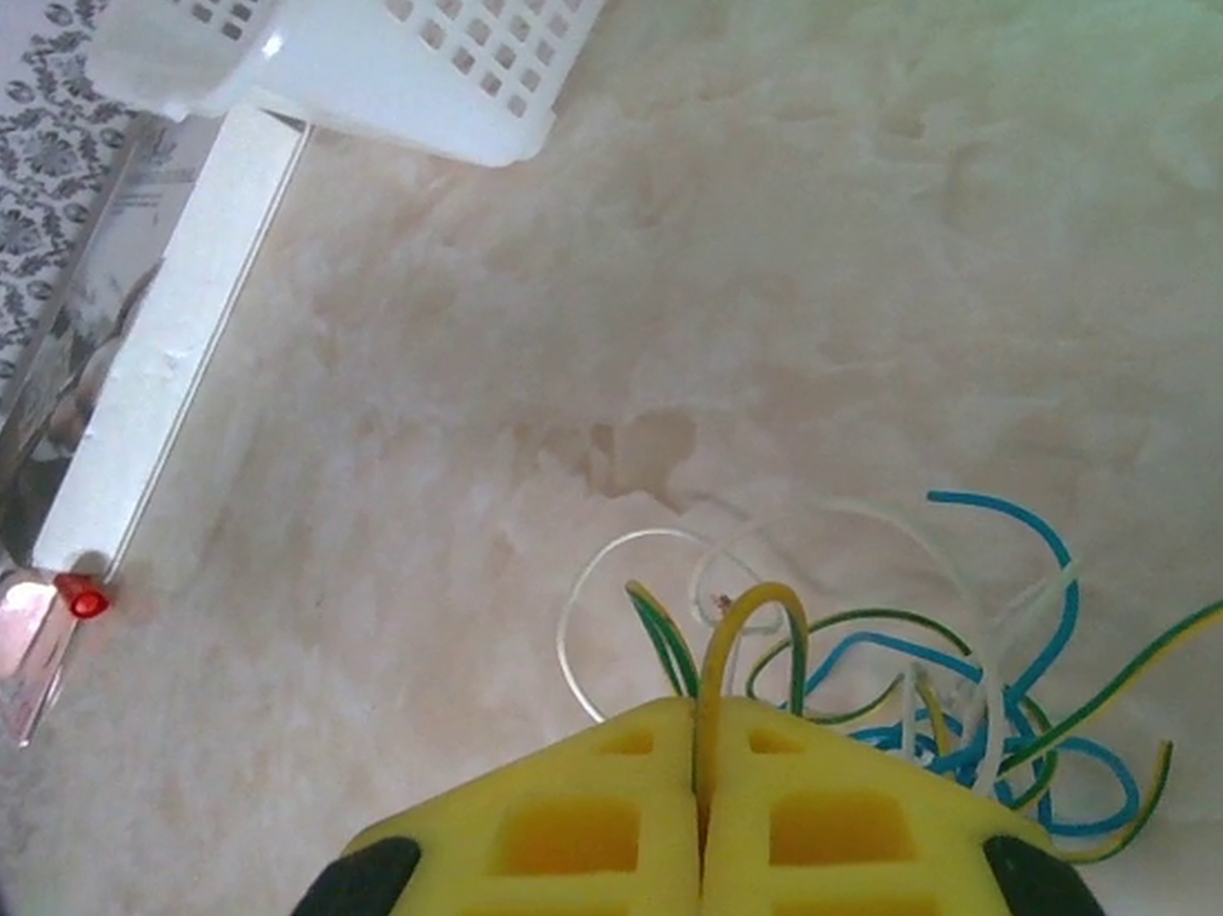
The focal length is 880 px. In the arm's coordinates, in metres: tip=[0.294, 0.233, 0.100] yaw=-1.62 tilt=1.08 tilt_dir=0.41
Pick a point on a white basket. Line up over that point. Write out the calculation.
White basket: pixel (410, 7)
Where the gripper would land: (983, 783)
Error right in the picture ~ -0.109 m
Error up in the picture ~ 0.210 m
Picture right, in the arm's axes = (cos(yaw), sin(yaw)) = (cos(-1.62), sin(-1.62)) = (-0.049, -0.999)
Picture up, in the arm's axes = (-sin(yaw), cos(yaw)) = (0.999, -0.049)
Move = error right * picture right + error up * picture up = -0.109 * (-0.049, -0.999) + 0.210 * (0.999, -0.049) = (0.215, 0.099) m
New position = tip + move = (0.294, 0.233) + (0.215, 0.099) = (0.509, 0.332) m
Distance to move = sqrt(0.215**2 + 0.099**2) = 0.237 m
Lined up to begin with (within 0.02 m)? 0.237 >= 0.02, so no
